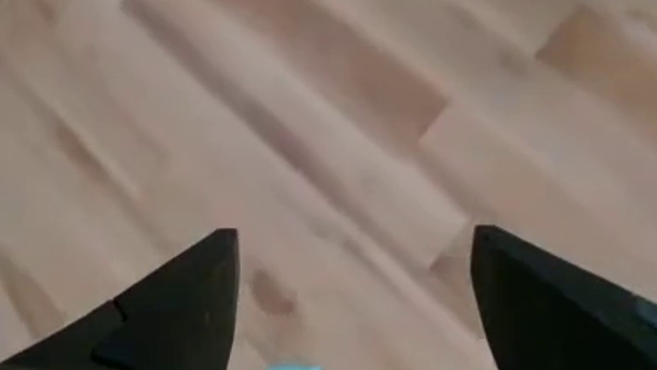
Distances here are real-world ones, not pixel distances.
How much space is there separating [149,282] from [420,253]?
242mm

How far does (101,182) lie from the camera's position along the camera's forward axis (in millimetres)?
377

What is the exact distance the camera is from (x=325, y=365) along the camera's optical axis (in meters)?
0.320

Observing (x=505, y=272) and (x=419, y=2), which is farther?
(x=419, y=2)

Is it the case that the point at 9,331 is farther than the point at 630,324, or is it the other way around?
the point at 9,331

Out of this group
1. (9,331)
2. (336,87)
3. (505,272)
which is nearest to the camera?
(505,272)

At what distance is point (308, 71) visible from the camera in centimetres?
33.7

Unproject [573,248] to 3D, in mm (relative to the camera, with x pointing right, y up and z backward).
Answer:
(123, -32, -288)

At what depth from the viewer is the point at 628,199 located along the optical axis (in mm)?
282

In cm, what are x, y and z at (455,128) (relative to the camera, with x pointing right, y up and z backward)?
(7.0, 3.1, -30.9)

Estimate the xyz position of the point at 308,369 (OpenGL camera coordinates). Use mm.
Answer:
(-11, -103, -319)

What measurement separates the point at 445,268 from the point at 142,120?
21.7 centimetres

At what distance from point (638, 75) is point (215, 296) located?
0.273 m

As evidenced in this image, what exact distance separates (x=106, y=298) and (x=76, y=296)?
0.024m

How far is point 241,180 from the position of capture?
1.131 ft

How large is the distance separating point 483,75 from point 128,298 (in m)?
0.268

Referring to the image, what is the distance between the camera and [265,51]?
34.7 centimetres

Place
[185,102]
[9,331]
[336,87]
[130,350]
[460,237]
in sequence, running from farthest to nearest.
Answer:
[9,331], [185,102], [336,87], [460,237], [130,350]

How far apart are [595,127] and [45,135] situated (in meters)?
0.357

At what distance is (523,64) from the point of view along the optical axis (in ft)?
0.987

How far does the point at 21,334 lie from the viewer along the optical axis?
386mm

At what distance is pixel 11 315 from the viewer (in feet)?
1.280

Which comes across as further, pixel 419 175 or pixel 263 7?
pixel 263 7
